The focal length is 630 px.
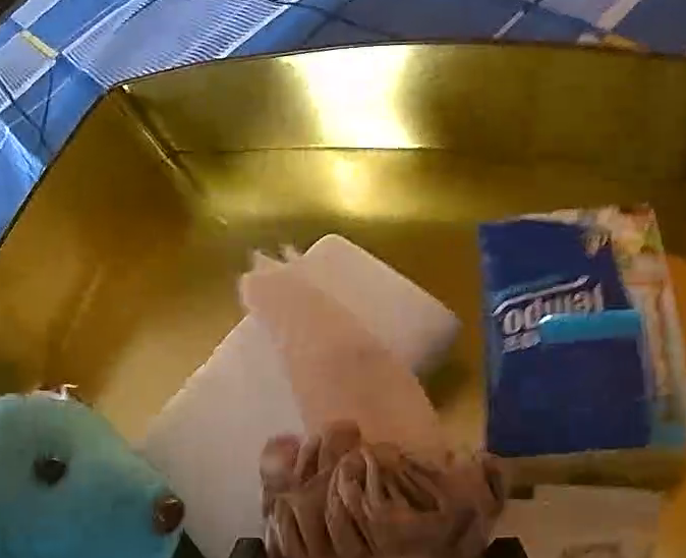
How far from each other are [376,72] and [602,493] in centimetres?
15.9

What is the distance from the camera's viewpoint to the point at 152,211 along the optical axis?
285mm

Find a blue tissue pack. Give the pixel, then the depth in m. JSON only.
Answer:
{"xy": [574, 339], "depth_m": 0.149}

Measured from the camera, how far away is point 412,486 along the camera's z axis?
0.10 m

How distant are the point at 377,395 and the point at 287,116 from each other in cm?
15.7

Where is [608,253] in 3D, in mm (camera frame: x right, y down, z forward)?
(71, -9, 159)

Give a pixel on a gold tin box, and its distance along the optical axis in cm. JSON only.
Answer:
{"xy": [228, 105], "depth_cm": 25.7}

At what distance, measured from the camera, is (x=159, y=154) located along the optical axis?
0.968ft

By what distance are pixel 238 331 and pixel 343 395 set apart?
0.07 metres

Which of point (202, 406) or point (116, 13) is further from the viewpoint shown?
point (116, 13)

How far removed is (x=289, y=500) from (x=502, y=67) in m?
0.15

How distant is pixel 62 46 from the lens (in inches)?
17.82

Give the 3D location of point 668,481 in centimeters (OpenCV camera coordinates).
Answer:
(8.2, 4.8, 13.6)

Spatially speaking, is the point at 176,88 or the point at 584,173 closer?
the point at 584,173

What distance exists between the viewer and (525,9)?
269 millimetres

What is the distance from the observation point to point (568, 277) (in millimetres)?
160

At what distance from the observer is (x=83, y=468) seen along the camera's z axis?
5.38 inches

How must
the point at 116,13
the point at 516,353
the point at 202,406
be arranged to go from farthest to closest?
the point at 116,13
the point at 202,406
the point at 516,353

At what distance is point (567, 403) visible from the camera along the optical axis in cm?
14.2
